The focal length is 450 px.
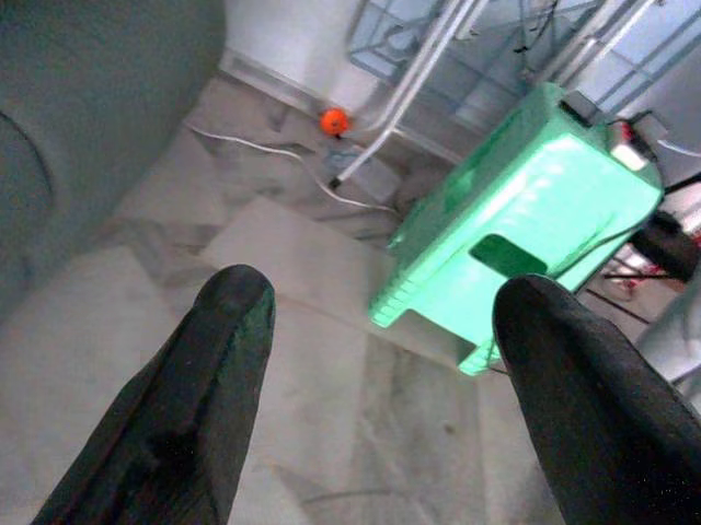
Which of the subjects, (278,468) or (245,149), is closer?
(278,468)

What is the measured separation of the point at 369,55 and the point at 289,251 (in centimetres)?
58.9

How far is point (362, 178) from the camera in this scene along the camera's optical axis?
4.272 feet

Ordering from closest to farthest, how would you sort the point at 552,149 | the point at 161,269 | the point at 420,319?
the point at 552,149
the point at 161,269
the point at 420,319

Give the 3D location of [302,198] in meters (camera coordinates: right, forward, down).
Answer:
(-0.136, 1.137, -0.164)

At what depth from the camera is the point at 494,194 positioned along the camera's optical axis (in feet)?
2.54

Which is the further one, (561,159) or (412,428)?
(412,428)

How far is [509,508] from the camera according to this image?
0.88m

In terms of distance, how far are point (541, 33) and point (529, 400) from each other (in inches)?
47.95

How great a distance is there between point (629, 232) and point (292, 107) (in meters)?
1.00

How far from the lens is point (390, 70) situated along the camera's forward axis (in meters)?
1.20

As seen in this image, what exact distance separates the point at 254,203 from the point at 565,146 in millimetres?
668

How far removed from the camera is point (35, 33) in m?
0.49

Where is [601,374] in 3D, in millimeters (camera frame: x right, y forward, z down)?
(36, 65, 17)

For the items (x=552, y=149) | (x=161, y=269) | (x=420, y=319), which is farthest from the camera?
(x=420, y=319)

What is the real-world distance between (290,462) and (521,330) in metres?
0.76

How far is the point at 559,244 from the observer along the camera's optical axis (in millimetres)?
813

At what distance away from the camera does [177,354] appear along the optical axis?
0.07 meters

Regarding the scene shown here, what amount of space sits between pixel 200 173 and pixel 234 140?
0.17 m

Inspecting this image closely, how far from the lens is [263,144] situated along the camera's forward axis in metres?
1.20

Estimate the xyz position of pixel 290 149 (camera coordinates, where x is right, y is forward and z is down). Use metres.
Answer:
(-0.182, 1.238, -0.317)

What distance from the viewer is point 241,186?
3.479ft
